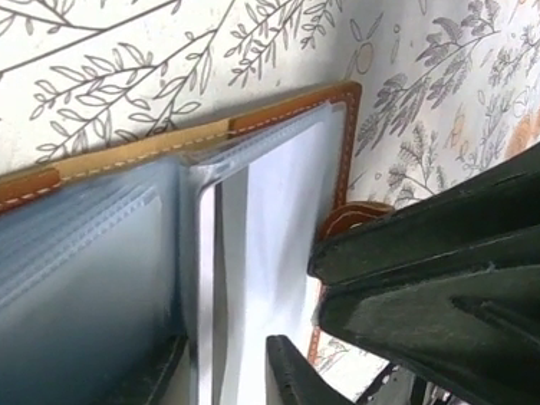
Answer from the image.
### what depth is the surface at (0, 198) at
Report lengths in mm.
101

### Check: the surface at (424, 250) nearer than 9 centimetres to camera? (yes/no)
No.

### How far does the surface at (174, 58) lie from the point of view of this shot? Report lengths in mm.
125

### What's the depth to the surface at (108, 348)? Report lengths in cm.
11.6

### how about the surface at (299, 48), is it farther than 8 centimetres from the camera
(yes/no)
Yes.

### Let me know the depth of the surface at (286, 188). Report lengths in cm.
15.6

